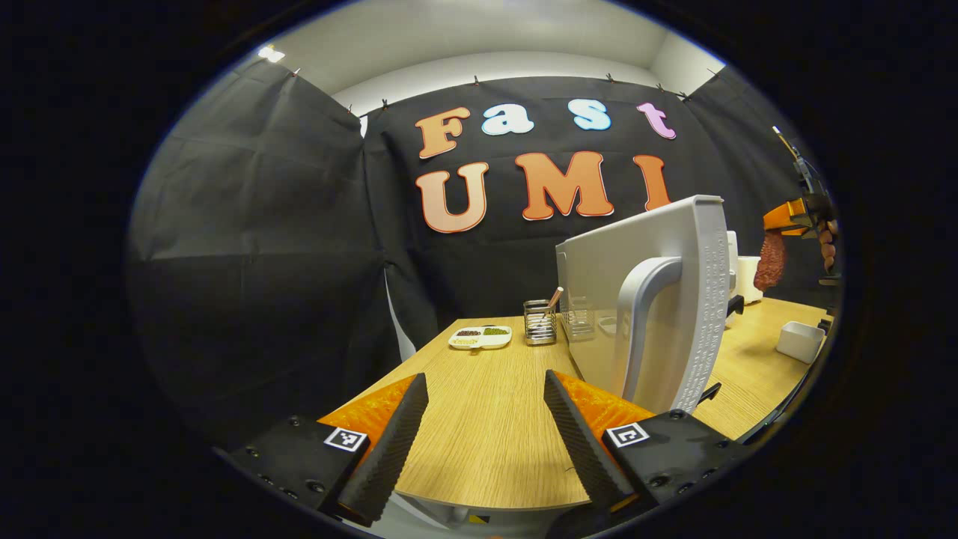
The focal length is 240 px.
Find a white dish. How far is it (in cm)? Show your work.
Location: (487, 341)
Opposite edges: (449, 338), (511, 336)
Size in the image = sqrt((511 - 449)^2 + (338 - 336)^2) = 62 px
Actual size ≈ 16.0 cm
Distance = focal length * actual size / size in the image = 240 * 16.0 / 62 = 61.9 cm
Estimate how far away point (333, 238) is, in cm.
72.6
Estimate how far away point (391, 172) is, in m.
0.979
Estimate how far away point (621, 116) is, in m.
0.711
